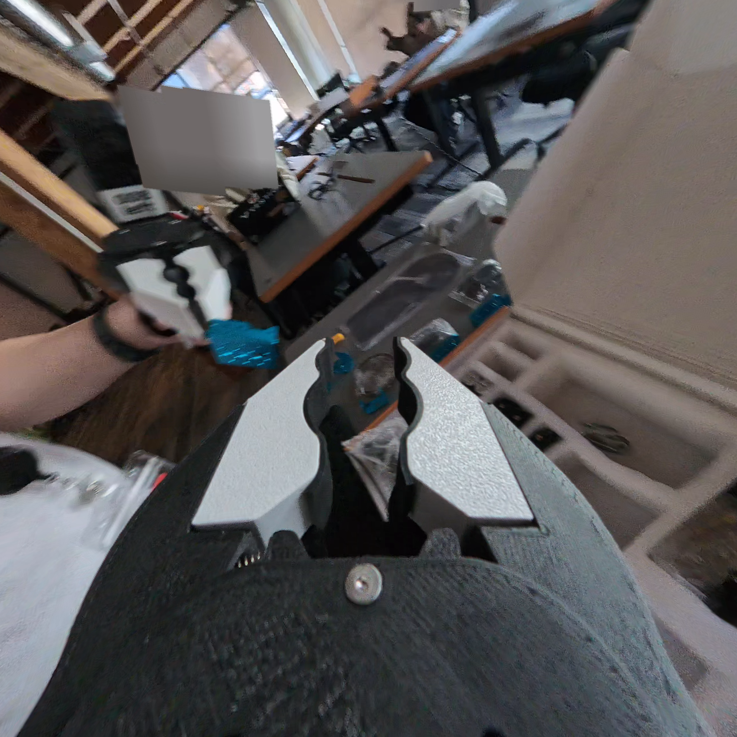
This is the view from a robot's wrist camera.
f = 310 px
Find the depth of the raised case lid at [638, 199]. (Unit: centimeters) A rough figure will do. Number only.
32
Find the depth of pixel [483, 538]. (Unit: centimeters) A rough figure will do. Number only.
6
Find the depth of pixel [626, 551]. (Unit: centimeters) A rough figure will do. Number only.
23
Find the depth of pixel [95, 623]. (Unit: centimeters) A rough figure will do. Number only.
5
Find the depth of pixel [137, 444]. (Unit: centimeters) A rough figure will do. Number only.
290
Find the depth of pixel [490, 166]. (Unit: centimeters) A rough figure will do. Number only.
230
